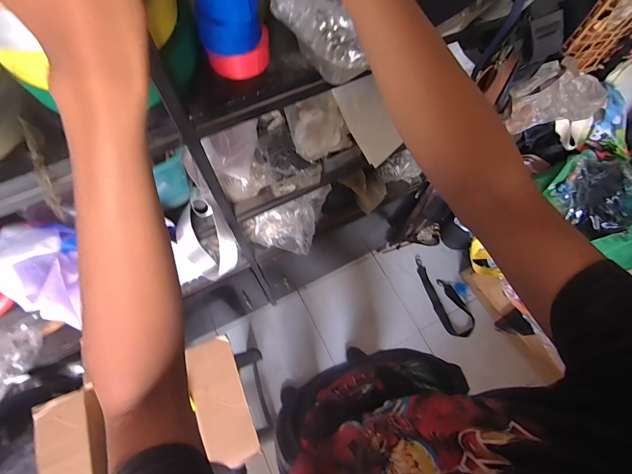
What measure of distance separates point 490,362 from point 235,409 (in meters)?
1.145

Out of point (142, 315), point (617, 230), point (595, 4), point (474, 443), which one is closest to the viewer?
point (142, 315)

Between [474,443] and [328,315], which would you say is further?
[328,315]

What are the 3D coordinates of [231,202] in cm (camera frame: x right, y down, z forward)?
(-16.6, -6.7, 65.7)

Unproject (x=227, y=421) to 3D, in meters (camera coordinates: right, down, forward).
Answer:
(-0.192, 0.398, 0.722)

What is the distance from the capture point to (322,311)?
1.513 m

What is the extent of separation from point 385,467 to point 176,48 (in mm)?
511

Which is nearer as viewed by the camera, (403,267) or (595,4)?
(595,4)

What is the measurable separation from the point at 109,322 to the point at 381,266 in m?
1.442

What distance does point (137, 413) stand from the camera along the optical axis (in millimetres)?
233

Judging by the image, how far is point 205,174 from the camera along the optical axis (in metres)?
0.496

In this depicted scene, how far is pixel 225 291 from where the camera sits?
55.71 inches

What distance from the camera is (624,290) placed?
0.218 meters

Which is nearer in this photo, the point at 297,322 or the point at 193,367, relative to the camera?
the point at 193,367

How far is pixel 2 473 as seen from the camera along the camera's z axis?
81.5 centimetres

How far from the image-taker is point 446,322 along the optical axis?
4.917ft

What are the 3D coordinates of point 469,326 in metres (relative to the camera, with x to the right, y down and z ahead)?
(0.674, 0.393, 1.463)

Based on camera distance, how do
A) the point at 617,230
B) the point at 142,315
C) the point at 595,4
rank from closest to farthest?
the point at 142,315
the point at 595,4
the point at 617,230

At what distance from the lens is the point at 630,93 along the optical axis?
3.053ft

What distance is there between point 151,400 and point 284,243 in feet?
2.169

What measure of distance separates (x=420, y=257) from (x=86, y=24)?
156.8 cm

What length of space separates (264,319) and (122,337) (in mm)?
1301

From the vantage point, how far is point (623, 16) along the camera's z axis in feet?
2.206
